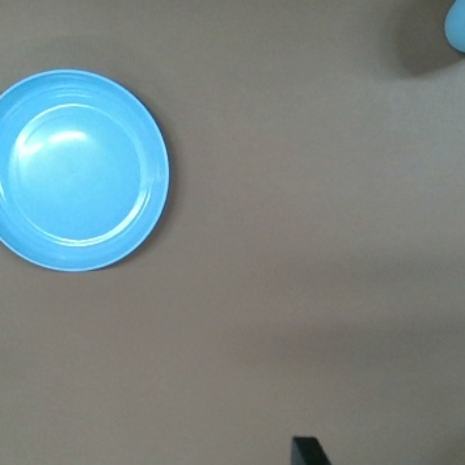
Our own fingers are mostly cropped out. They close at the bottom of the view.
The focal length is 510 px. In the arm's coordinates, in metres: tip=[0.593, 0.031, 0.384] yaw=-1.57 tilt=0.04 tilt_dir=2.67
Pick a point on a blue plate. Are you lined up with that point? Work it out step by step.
Blue plate: at (70, 157)
Spot straight below the gripper: (173, 264)
Offset right in the image ≈ -0.105 m
Offset up in the image ≈ 0.113 m
Image right, in the arm's axes = (cos(yaw), sin(yaw)) = (cos(-1.57), sin(-1.57)) = (0.001, -1.000)
Image up, in the arm's axes = (-sin(yaw), cos(yaw)) = (1.000, 0.001)
Move = offset right × image right + offset up × image up = -0.105 × (0.001, -1.000) + 0.113 × (1.000, 0.001) = (0.113, 0.105) m
Target = tip + move = (0.593, 0.031) + (0.113, 0.105) = (0.706, 0.136) m
Distance to move = √(0.113² + 0.105²) = 0.154 m
Lined up (within 0.02 m)? 0.154 ≥ 0.02, so no
